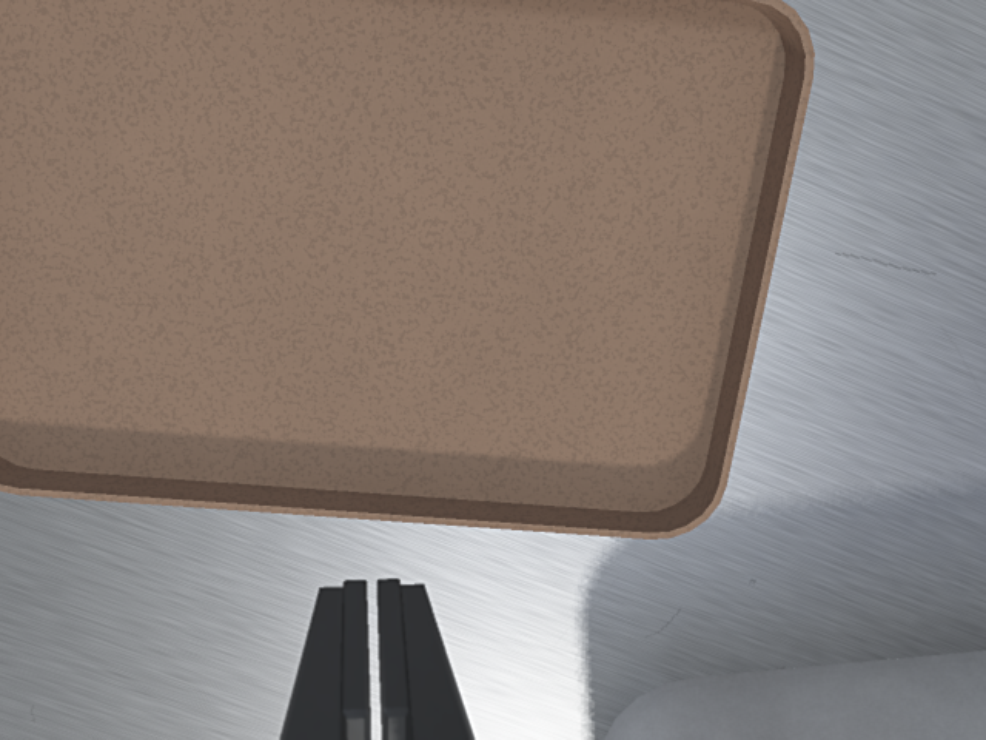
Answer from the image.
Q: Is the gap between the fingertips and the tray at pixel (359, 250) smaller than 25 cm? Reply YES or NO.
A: YES
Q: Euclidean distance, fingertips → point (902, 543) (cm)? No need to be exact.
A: 25 cm
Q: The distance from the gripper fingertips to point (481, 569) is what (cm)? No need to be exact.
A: 20 cm
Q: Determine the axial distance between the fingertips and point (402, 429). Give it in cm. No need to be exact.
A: 17 cm
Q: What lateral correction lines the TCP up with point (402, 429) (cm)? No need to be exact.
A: right by 1 cm
